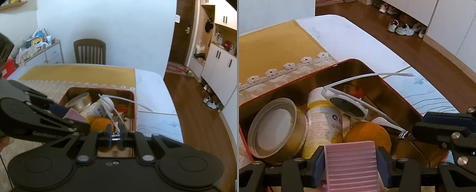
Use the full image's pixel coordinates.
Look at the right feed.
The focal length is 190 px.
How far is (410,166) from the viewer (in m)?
0.093

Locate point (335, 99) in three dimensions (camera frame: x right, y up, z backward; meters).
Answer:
(-0.024, -0.004, -0.211)

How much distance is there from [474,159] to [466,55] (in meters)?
1.874

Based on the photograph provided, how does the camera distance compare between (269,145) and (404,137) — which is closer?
(269,145)

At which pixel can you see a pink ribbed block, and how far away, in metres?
[350,168], 0.137 metres

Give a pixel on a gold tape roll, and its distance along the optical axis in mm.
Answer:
[275, 128], 196 mm

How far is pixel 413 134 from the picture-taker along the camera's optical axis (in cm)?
16.6

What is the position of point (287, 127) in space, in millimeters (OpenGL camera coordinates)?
(-74, -33, -192)

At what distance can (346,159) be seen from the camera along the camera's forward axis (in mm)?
140

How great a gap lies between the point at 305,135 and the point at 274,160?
0.043 m

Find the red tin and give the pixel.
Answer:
[243,128]

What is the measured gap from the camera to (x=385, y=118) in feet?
0.764

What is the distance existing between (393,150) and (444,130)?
116 millimetres

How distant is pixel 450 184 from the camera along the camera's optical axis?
70mm

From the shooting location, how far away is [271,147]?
0.183m

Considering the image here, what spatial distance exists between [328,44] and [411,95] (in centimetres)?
20.3

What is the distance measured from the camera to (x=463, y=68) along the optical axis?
1.704 m

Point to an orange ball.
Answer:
(365, 136)

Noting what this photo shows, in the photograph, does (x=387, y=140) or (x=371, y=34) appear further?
(x=371, y=34)

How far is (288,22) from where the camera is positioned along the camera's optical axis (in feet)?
1.445

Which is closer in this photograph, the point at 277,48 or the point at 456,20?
the point at 277,48
